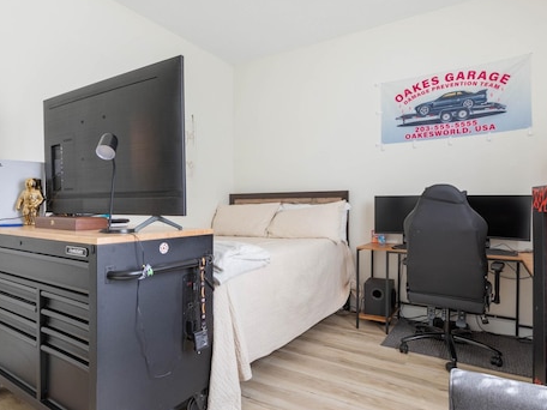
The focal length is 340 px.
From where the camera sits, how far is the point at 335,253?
9.61ft

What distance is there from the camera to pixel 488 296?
2128 mm

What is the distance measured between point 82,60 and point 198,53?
1395 mm

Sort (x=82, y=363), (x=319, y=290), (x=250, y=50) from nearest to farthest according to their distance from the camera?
(x=82, y=363) → (x=319, y=290) → (x=250, y=50)

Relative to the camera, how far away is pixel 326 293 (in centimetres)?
270

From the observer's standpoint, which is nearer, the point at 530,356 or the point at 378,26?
the point at 530,356

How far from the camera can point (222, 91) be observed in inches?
156

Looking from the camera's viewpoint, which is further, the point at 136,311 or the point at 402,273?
the point at 402,273

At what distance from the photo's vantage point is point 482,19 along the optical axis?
2.84 metres

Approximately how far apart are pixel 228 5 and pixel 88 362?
2834 millimetres

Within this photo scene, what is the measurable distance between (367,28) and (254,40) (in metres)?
1.11

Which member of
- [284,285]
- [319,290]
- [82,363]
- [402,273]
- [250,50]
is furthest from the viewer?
[250,50]

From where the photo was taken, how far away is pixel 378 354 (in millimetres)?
2351

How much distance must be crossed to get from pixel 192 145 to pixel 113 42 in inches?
45.1

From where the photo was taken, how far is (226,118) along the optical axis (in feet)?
13.2

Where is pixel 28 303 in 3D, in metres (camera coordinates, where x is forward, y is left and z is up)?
(1.41, 1.05, -0.42)

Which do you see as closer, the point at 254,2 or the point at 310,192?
the point at 254,2

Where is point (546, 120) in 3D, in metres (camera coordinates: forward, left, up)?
(2.66, -2.05, 0.64)

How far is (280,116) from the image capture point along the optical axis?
12.5 ft

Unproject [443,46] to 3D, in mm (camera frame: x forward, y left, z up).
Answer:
(2999, -1456, 1369)

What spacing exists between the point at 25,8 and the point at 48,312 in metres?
2.08

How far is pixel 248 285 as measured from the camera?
1794 millimetres

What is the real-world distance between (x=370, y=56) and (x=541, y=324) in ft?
8.86
